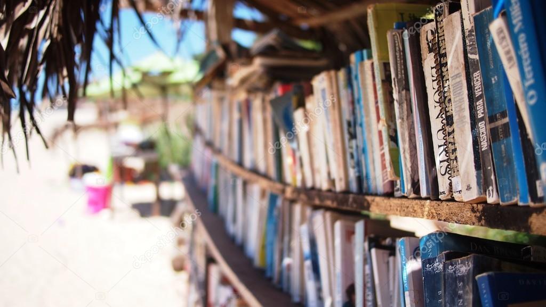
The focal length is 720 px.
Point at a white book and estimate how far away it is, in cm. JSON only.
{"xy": [463, 114], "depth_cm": 79.6}
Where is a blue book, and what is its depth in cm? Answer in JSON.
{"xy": [498, 112], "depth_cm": 74.7}
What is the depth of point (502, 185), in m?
0.750
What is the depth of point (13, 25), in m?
1.147
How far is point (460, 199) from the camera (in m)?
0.820
